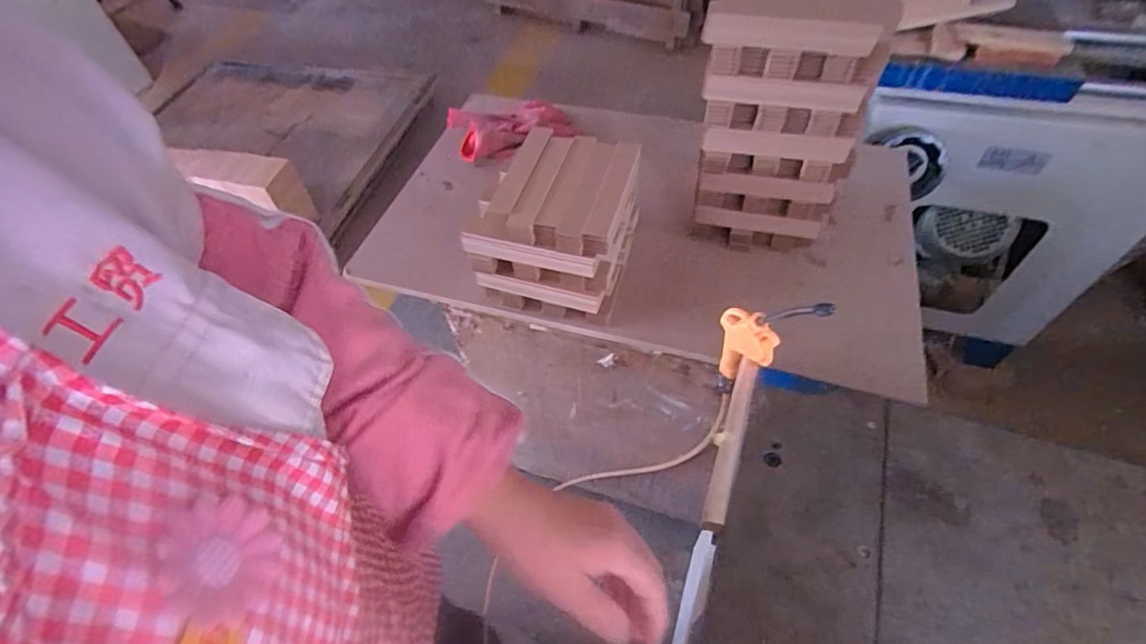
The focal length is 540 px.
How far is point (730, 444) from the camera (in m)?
0.48
